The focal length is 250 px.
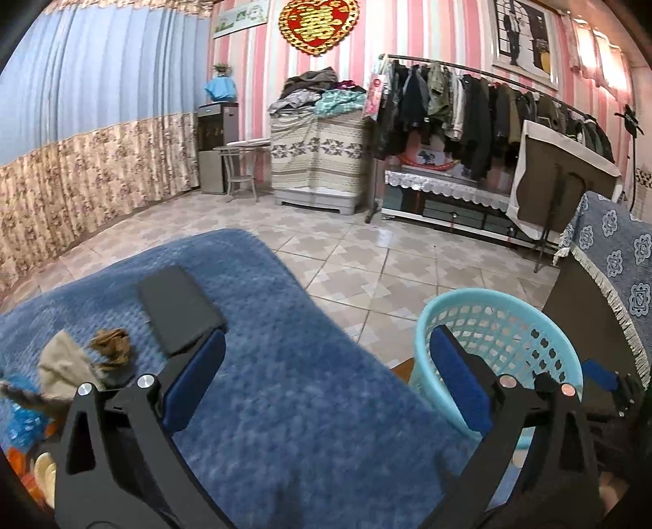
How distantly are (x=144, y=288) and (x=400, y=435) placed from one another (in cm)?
33.9

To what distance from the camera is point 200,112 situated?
219.8 centimetres

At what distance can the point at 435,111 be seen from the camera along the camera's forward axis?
1.422m

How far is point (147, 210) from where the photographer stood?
2.148 meters

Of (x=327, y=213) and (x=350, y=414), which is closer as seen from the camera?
(x=350, y=414)

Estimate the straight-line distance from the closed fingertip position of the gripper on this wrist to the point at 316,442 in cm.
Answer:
10.8

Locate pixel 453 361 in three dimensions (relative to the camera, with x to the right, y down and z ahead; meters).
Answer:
(0.050, 0.041, 0.085)

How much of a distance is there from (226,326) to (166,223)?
2.082m

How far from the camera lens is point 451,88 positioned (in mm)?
1311

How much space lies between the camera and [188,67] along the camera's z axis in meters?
1.911

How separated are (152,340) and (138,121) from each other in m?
2.656

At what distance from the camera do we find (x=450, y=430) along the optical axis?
158 mm

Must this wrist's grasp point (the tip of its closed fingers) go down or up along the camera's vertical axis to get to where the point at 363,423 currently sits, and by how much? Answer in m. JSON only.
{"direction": "down", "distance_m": 0.098}

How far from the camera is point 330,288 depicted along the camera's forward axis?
1178 mm

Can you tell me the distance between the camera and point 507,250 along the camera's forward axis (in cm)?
166.1

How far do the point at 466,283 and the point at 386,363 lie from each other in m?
0.762

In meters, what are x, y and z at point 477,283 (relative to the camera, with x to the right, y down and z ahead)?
(0.858, 0.138, 1.248)

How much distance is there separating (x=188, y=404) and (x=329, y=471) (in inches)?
5.20

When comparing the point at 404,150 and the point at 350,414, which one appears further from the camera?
the point at 404,150

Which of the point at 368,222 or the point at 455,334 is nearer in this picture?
the point at 455,334

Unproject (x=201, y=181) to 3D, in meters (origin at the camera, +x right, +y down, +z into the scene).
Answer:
(-1.470, -0.909, 2.599)

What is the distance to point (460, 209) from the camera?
1776 millimetres

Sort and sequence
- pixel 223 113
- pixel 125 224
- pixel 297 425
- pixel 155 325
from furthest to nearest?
pixel 223 113 → pixel 125 224 → pixel 155 325 → pixel 297 425

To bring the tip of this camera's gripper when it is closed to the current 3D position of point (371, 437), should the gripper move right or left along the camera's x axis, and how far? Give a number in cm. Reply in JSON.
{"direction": "right", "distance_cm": 3.6}

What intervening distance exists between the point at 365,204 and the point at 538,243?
5.171 ft

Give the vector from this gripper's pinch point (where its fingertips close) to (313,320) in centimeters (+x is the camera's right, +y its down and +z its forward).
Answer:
(-1.4, 3.4, 14.5)

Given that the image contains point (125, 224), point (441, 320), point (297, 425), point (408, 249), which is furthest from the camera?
point (125, 224)
